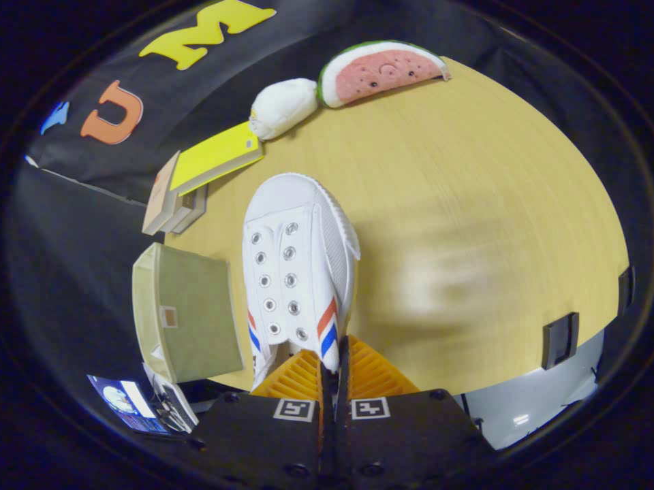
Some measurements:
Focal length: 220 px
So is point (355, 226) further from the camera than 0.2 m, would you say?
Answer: yes
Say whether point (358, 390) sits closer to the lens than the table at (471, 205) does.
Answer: yes
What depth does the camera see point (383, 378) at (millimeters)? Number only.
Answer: 84
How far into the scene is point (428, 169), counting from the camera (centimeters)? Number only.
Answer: 28
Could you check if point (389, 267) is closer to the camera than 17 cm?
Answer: no
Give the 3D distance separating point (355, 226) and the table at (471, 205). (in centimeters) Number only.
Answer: 17
